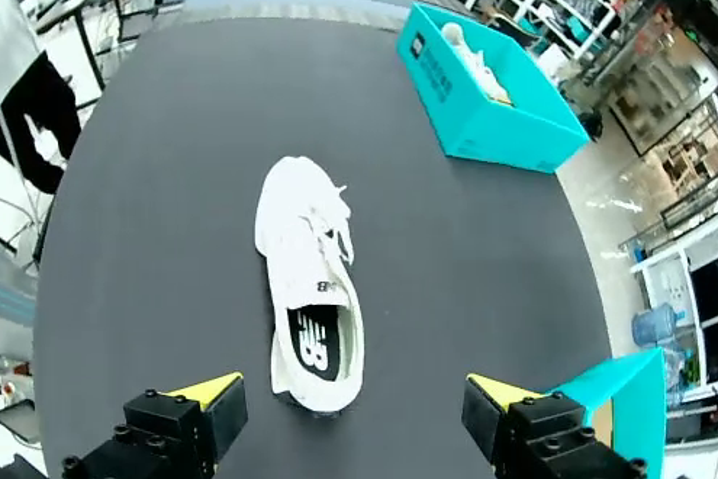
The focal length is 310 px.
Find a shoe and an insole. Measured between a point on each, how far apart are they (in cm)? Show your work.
Shoe: at (302, 215), depth ≈ 29.7 cm
Insole: at (312, 324), depth ≈ 30.5 cm
Offset in the image plane ≈ 11.0 cm
Depth offset = 30.5 - 29.7 = 0.8 cm
Straight-line distance = √(offset in the image plane² + depth offset²) = √(11.0² + 0.8²) = 11.0 cm
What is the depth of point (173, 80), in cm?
41.8
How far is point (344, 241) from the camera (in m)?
0.371
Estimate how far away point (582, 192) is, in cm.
194.1
